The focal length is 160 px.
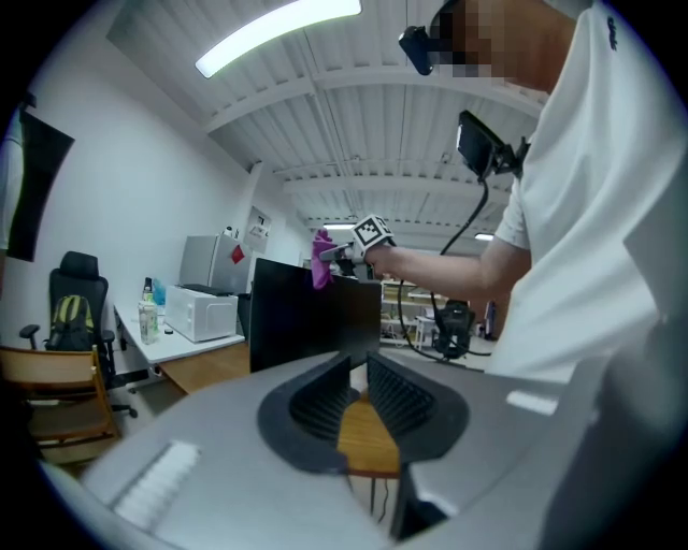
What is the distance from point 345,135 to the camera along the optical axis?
1.449 m

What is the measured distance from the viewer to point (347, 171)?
2024 millimetres

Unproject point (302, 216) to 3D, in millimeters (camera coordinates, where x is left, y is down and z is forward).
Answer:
(1032, -1298, 3515)

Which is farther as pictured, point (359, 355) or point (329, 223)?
point (329, 223)

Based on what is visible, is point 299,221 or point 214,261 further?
point 299,221

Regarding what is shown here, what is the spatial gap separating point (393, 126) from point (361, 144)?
42.2cm

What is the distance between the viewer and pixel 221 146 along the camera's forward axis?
1.329m

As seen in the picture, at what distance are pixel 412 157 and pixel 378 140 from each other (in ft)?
1.494

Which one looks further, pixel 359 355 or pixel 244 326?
pixel 244 326

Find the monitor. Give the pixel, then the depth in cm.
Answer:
[302,317], 39.5 cm

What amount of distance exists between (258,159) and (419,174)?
7.256 ft

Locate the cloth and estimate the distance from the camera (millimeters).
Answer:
(320, 277), 422 millimeters

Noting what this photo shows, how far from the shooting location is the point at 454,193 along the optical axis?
5.995 ft

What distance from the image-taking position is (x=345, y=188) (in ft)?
7.051

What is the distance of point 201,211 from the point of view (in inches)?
51.49

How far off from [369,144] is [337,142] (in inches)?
14.20

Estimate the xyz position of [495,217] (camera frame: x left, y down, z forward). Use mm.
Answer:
(-2772, -1057, 2363)

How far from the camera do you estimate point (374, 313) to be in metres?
0.679

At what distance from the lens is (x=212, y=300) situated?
69.6cm
